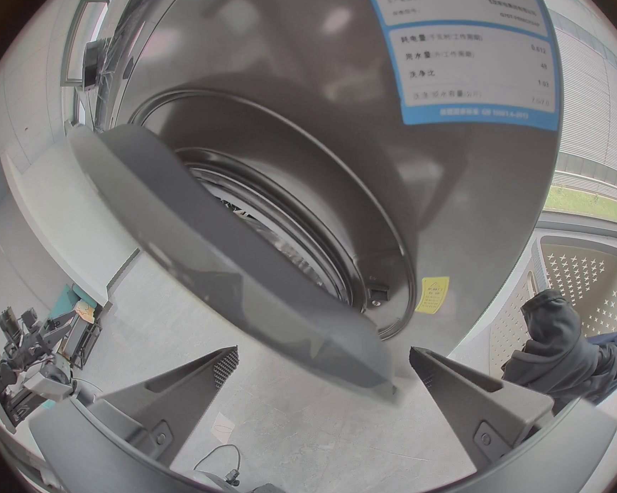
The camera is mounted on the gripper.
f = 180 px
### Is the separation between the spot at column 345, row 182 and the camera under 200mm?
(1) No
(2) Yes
2

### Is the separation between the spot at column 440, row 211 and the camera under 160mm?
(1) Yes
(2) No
1

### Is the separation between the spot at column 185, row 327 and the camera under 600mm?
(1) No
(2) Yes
1

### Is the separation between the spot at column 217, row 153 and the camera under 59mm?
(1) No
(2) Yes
1

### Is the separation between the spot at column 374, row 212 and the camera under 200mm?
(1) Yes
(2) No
1

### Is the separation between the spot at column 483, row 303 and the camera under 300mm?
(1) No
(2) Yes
2

